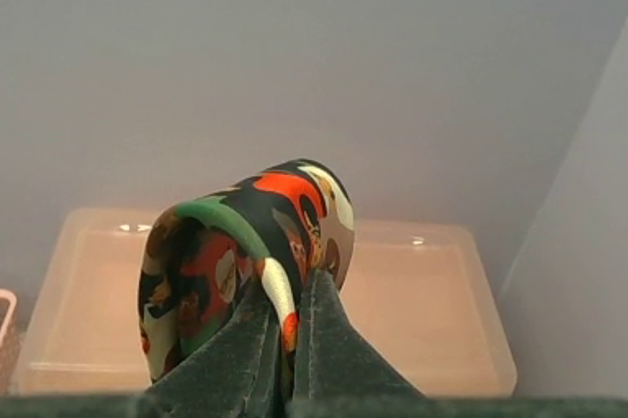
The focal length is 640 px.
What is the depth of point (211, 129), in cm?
57.0
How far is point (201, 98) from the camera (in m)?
0.55
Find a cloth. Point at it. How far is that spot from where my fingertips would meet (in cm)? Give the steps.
Where the fingertips would meet: at (298, 285), depth ≈ 14.9 cm
Cloth: at (278, 226), depth ≈ 13.2 cm
Forward = object depth - fingertip depth = 13.2 - 14.9 = -1.7 cm
Right of the fingertips ≈ -0.3 cm
Down from the fingertips ≈ -1.4 cm
Straight-line distance = √(forward² + right² + down²) = √((-1.7)² + (-0.3)² + (-1.4)²) = 2.2 cm
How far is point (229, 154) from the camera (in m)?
0.59
